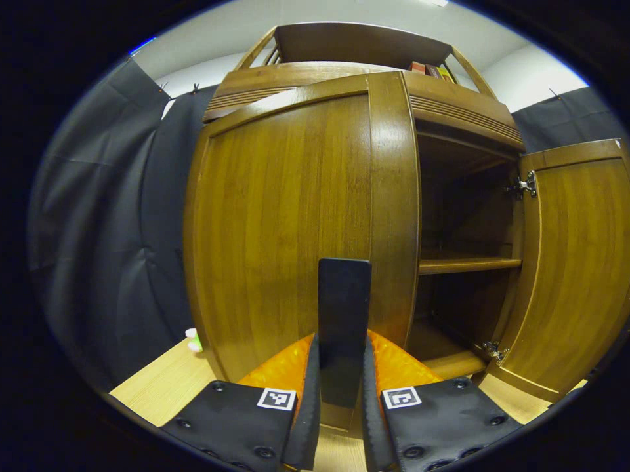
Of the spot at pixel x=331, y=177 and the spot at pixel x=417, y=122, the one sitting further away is the spot at pixel x=417, y=122.
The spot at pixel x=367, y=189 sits 15.2 cm from the camera.
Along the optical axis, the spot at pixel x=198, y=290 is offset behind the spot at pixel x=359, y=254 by 8.8 cm.
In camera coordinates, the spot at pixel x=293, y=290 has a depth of 18.3 cm.
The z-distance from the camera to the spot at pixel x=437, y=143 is 26.0 cm.
